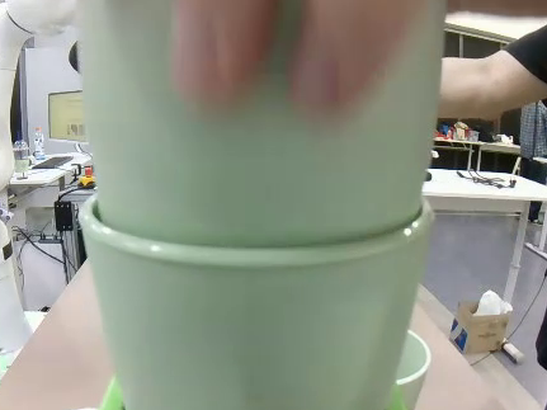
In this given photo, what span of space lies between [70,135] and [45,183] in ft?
3.153

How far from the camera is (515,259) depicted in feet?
7.890

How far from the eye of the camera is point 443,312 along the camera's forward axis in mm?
2679

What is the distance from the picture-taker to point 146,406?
0.085 meters

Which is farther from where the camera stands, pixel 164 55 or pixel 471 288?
pixel 471 288

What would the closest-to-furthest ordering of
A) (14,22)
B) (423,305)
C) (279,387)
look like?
(279,387) < (14,22) < (423,305)

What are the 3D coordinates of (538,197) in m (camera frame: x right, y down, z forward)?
(1.171, -0.055, 1.776)

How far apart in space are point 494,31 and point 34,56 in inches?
205.51

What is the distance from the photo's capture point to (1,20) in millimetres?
609

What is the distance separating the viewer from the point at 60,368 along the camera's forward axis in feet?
1.647

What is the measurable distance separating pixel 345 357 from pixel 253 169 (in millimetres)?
44

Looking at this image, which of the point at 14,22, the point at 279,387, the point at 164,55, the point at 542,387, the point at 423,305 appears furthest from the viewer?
the point at 423,305

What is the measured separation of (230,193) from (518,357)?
8.498 feet

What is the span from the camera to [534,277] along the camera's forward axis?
3289 mm

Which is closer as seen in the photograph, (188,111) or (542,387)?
(188,111)

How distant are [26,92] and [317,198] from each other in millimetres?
3740

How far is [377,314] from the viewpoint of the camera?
0.289ft

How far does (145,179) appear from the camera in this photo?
7.4cm

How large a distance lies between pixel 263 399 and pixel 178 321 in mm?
24

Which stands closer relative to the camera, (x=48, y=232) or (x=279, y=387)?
(x=279, y=387)

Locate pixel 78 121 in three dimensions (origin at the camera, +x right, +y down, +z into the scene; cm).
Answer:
(-135.5, -61.1, 294.7)

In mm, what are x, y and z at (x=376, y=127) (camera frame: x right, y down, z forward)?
(17, -13, 73)

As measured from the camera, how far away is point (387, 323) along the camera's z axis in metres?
0.091
